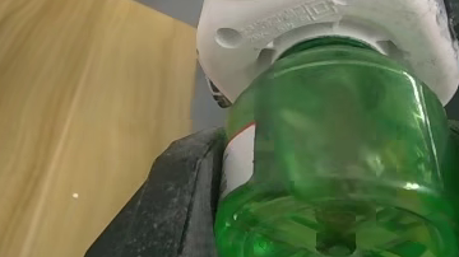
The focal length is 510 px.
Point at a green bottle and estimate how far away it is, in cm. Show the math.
Position in the image: (341, 204)
Edges: (223, 167), (455, 167)
Apparent size = 455 - 223 = 232 px
Physical size: about 3.6 cm
Depth = focal length * physical size / apparent size = 510 * 3.6 / 232 = 7.9 cm
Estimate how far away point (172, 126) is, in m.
0.47
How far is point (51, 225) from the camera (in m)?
0.34
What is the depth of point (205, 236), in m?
0.07
